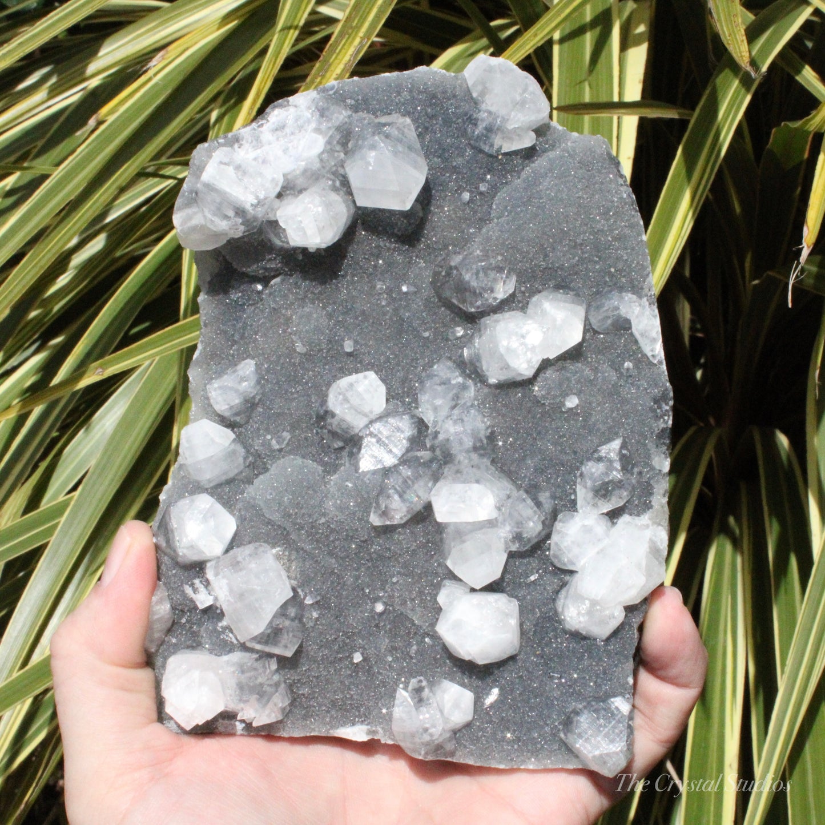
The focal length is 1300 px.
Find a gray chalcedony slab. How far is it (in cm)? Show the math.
Pixel: (402, 341)
Edges: (382, 737), (466, 84)
Size in the image = √((466 − 382)² + (737 − 84)²) = 658 px
Actual size ≈ 16.7 cm
Distance from the camera = focal length × actual size / size in the image = 1300 × 16.7 / 658 = 33.0 cm
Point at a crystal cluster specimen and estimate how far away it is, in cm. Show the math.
Pixel: (417, 427)
Edges: (413, 754), (422, 71)
Size in the image = √((422 − 413)² + (754 − 71)²) = 683 px
Actual size ≈ 17.3 cm
Distance from the camera = focal length × actual size / size in the image = 1300 × 17.3 / 683 = 32.9 cm
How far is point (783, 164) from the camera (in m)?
0.38
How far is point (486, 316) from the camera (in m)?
0.33
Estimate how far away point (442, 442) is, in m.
0.33
